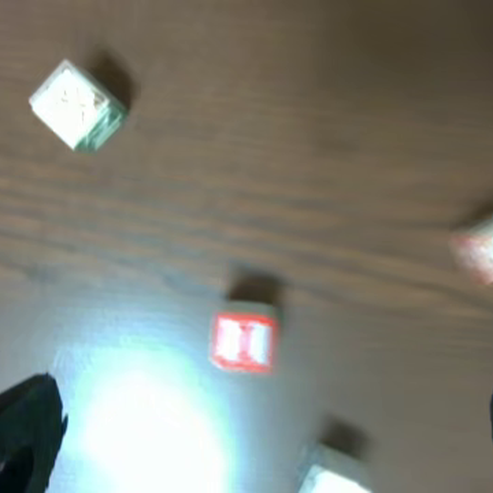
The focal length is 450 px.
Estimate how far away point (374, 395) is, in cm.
27.6
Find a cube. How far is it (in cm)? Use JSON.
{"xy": [73, 103], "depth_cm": 22.8}
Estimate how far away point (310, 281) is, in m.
0.269
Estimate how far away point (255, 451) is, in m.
0.279
